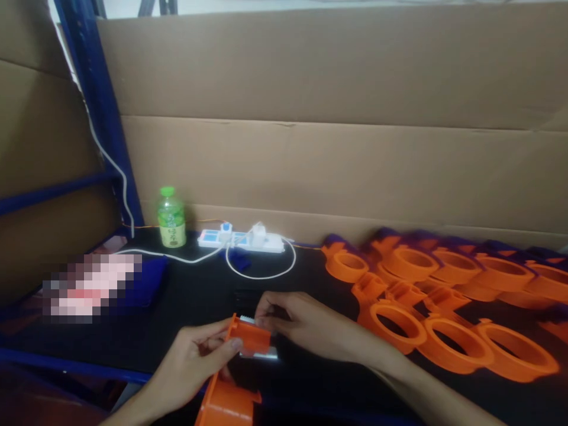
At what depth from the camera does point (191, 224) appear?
50.1cm

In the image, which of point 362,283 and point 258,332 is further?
point 362,283

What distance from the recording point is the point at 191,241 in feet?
1.606

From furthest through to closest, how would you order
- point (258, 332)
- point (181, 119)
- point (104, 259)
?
point (104, 259), point (181, 119), point (258, 332)

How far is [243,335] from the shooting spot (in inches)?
9.74

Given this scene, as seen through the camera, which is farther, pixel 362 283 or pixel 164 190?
pixel 362 283

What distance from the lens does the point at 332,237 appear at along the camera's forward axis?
0.574 meters

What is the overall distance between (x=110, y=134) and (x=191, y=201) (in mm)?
262

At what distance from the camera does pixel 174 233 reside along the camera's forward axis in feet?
1.355

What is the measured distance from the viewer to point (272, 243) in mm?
525

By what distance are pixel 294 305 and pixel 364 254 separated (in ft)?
1.350

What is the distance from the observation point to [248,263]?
1.490ft

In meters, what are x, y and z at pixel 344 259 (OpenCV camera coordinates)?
(0.128, 0.140, 0.492)

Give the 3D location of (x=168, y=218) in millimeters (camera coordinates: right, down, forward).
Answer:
(-261, 17, 380)

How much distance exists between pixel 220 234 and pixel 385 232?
1.371 feet

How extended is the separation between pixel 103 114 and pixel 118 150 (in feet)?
0.298

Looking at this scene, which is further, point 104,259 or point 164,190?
point 104,259

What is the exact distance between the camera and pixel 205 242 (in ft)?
1.526

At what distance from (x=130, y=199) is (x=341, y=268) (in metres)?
0.574

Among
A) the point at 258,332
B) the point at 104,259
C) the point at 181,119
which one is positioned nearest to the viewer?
the point at 258,332

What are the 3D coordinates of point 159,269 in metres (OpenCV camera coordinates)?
(-0.253, 0.155, 0.342)

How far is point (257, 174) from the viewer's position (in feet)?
1.492

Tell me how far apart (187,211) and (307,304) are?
40.5 centimetres
